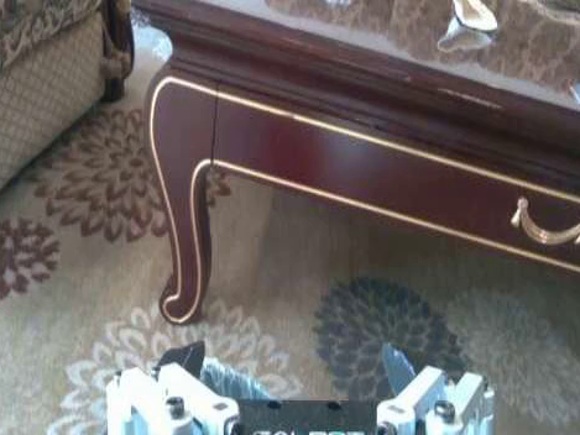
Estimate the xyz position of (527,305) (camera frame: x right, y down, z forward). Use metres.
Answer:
(0.645, 0.180, 1.107)

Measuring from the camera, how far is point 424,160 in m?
0.637

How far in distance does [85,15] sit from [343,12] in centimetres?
78.5

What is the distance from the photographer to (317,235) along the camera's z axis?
113.3 centimetres

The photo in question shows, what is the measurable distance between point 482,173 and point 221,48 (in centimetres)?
42.5

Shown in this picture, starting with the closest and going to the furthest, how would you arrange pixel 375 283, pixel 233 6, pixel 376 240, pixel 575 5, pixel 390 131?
pixel 233 6, pixel 390 131, pixel 375 283, pixel 376 240, pixel 575 5

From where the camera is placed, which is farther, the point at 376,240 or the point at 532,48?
the point at 376,240

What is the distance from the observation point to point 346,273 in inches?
41.44

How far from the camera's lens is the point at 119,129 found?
1307 millimetres

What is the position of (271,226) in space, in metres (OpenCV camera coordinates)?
(-0.052, 0.019, 1.117)

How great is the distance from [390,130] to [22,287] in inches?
30.73

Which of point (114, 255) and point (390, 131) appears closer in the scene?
point (390, 131)

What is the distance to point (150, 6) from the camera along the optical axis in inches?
21.44

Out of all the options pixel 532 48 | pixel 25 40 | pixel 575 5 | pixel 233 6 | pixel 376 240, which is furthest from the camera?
pixel 575 5

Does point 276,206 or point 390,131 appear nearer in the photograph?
point 390,131

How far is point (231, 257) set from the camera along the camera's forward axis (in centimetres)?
101.2

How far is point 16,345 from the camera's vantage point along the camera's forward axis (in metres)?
0.736

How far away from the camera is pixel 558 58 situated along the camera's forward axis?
2.369 feet

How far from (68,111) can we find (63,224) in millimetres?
311

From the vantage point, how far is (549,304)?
113.0 cm

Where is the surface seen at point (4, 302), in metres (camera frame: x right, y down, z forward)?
(-0.585, 0.130, 0.793)

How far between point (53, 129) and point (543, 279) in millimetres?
1441

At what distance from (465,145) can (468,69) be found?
87 mm
